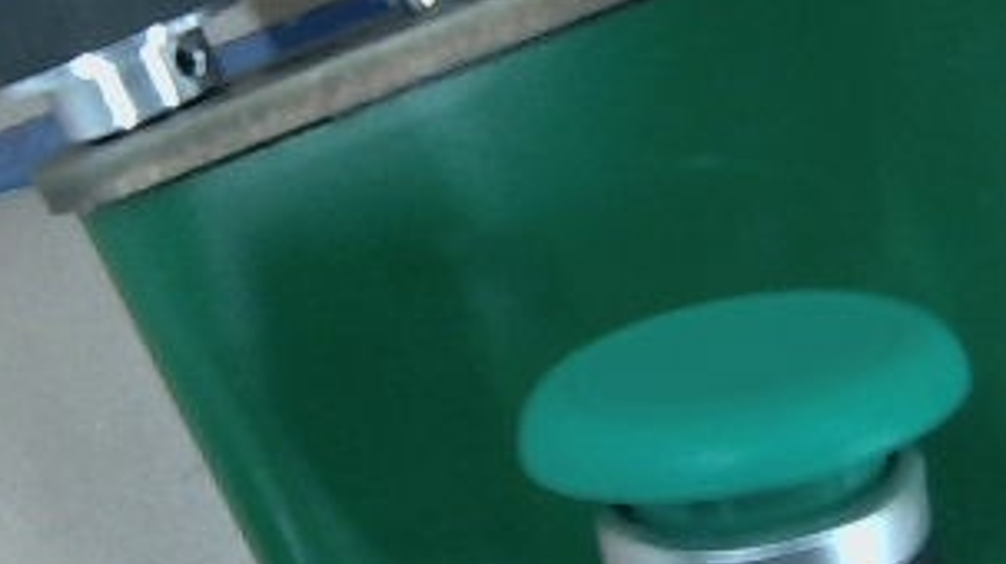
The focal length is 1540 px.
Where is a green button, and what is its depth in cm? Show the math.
Location: (781, 393)
Opposite edges: (526, 410), (967, 386)
Apparent size = √((967 − 526)² + (410 − 386)²) = 442 px
Actual size ≈ 4.0 cm
Depth = focal length × actual size / apparent size = 1540 × 4.0 / 442 = 13.9 cm
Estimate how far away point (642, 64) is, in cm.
16.0
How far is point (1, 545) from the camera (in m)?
0.244
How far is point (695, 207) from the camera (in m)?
0.165
